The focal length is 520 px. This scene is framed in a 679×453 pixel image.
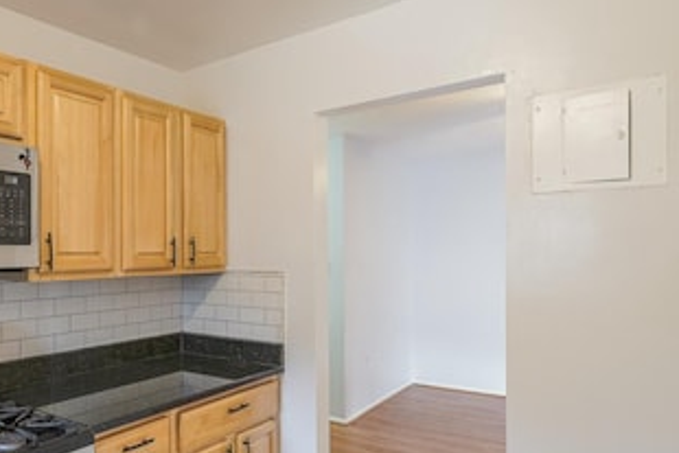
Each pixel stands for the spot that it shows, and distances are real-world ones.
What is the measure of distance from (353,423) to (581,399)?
2922mm

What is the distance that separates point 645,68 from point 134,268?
194 centimetres

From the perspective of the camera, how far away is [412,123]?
4.28 metres

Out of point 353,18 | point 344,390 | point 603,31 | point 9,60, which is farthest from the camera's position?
point 344,390

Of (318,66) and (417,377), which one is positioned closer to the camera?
(318,66)

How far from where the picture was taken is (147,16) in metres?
2.19

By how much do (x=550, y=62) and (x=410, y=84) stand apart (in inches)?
19.7

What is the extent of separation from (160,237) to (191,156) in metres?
0.45

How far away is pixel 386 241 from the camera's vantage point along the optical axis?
18.1 ft

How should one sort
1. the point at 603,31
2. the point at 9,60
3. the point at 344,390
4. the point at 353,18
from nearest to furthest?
the point at 9,60 → the point at 603,31 → the point at 353,18 → the point at 344,390

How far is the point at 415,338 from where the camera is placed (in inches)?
241

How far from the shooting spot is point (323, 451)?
8.09 feet

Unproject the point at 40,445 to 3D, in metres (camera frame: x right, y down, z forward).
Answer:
(-0.85, 0.63, 1.29)

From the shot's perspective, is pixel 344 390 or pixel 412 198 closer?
pixel 344 390

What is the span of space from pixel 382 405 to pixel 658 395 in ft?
11.6

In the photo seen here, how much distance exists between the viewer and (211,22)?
2.32m

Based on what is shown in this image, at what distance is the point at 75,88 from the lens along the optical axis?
1.88m

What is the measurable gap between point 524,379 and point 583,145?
0.84m

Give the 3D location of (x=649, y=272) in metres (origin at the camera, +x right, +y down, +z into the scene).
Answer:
(0.94, 0.16, 1.91)

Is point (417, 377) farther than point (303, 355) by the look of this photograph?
Yes

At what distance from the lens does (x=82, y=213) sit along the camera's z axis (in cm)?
188

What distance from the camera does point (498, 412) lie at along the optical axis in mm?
5074

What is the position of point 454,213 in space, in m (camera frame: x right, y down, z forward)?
(1.11, -0.11, 5.96)
